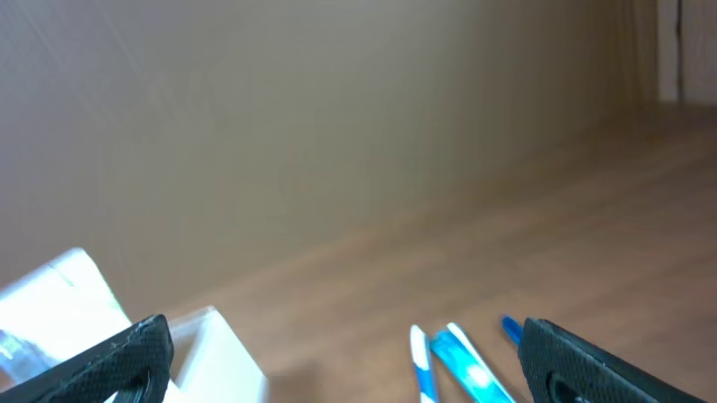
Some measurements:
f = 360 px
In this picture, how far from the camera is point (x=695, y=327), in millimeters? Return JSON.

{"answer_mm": 257}

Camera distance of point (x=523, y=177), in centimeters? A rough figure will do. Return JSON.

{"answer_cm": 55}

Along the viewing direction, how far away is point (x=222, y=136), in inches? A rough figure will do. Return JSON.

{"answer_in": 22}

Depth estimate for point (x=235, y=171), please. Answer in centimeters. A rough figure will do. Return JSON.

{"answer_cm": 59}

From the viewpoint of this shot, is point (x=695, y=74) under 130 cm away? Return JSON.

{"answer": true}

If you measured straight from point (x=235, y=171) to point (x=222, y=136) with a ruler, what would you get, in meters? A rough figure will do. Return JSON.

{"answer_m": 0.06}

